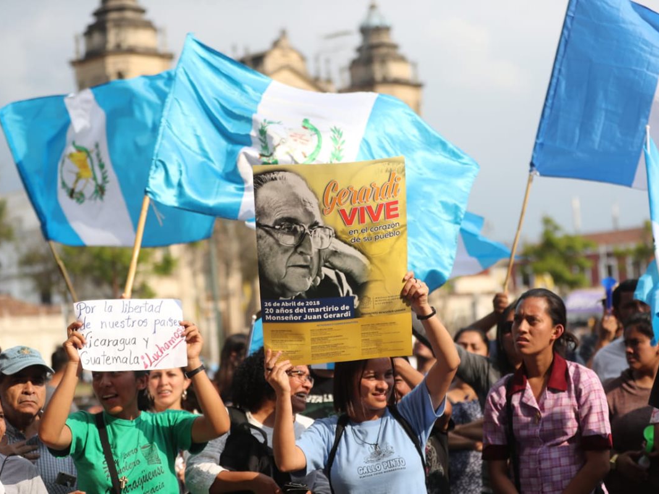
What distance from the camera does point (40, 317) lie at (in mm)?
52754

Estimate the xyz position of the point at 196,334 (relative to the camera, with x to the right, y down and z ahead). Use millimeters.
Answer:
(-587, 386, 4854)

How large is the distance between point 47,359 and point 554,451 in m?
52.8

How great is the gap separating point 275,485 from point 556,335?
1.55 meters

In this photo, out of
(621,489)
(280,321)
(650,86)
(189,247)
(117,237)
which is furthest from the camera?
(189,247)

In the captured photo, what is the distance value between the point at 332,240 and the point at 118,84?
519 centimetres

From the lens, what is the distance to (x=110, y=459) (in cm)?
472

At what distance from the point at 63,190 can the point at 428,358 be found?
365cm

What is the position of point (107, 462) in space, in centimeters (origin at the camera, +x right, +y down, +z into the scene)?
(-96, 93, 472)

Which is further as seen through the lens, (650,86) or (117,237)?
(117,237)

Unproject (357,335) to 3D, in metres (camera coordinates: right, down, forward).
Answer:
(0.12, 0.37, 4.54)

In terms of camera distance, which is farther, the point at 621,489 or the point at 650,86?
the point at 650,86

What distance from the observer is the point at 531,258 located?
199ft

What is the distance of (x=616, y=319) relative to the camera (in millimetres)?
8246

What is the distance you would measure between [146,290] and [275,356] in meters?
40.0

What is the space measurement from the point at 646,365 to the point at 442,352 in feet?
6.59

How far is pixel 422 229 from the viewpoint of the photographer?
7.60 m

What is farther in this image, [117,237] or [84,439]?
[117,237]

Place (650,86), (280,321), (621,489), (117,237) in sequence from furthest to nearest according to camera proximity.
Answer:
(117,237), (650,86), (621,489), (280,321)

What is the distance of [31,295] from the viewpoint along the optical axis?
66777 millimetres

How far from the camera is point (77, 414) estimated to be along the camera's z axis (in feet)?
15.9

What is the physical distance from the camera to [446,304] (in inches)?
2445

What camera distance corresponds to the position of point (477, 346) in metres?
7.38
